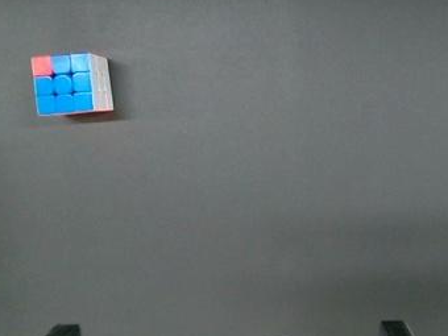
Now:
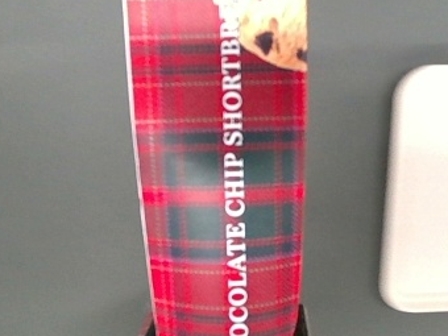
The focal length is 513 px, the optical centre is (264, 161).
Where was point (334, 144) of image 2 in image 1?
[428, 213]
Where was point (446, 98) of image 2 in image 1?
out of view
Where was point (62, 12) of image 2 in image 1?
[192, 93]
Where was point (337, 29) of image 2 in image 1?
[430, 108]
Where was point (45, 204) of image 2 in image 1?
[160, 262]
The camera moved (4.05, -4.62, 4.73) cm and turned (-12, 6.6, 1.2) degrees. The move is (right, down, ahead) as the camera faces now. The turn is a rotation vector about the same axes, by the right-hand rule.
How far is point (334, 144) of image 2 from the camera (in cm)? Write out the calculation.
In image 1: (428, 213)
Lens distortion: small
Corrected for the turn = (428, 213) rotated by (12, -6.6, -1.2) degrees = (365, 102)
Parallax in y = 102 - 144 = -42 px
Pixels from centre = 102 - 161 = -59 px
Depth = (focal length * move down - pixels from centre * move ahead) / parallax = (513 * (-4.62) - (-59) * 4.73) / (-42) = (-2370.06 - (-279.07)) / (-42) = -2090.99 / (-42) = 49.8 cm
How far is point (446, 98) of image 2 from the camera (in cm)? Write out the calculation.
In image 1: out of view, so can't triangulate
Depth: about 48.9 cm
